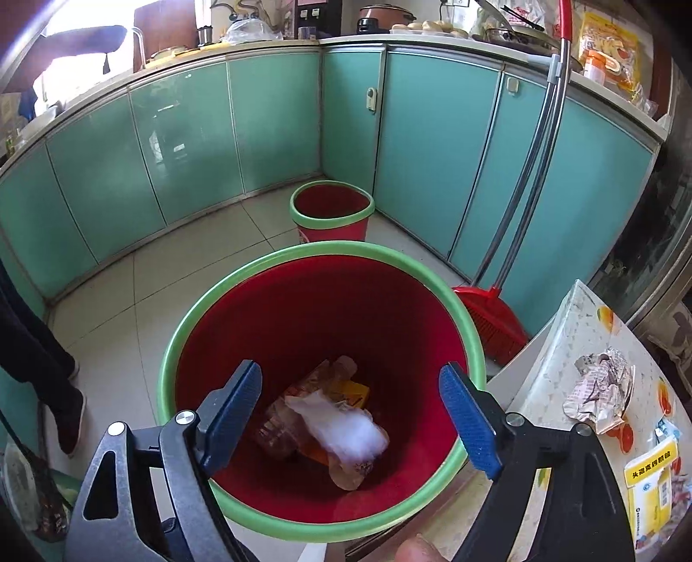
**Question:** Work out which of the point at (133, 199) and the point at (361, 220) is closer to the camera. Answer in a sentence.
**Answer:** Of the point at (133, 199) and the point at (361, 220), nearest the camera position is the point at (361, 220).

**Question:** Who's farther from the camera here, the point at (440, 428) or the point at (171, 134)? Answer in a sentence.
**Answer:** Between the point at (171, 134) and the point at (440, 428), the one that lies farther from the camera is the point at (171, 134).

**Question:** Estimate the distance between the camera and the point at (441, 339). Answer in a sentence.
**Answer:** The z-distance from the camera to the point at (441, 339) is 21.7 cm.

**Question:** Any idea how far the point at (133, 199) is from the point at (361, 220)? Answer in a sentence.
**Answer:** The actual distance between the point at (133, 199) and the point at (361, 220) is close to 95.5 cm.

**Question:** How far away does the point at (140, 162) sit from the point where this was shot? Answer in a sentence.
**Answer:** The photo places the point at (140, 162) at a depth of 72.4 cm.

